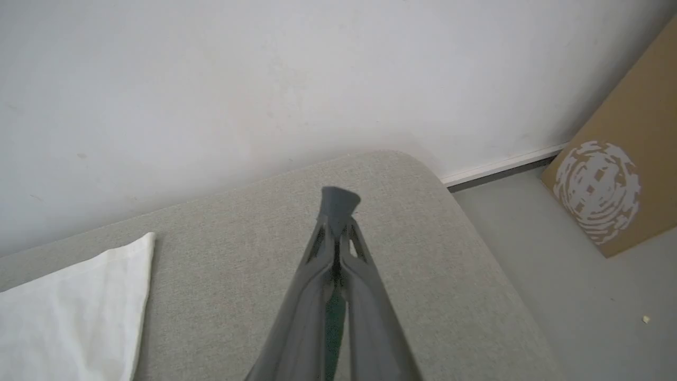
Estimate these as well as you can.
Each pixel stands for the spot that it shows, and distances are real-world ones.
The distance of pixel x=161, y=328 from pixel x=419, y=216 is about 29 centimeters.
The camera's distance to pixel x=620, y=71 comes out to 50 centimeters.
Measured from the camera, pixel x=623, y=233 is 50 centimeters away.
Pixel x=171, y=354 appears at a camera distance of 23 centimeters.
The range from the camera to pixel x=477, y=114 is 50 centimeters.
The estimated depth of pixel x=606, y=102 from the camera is 48 centimeters.
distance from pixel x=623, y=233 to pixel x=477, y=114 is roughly 39 centimeters
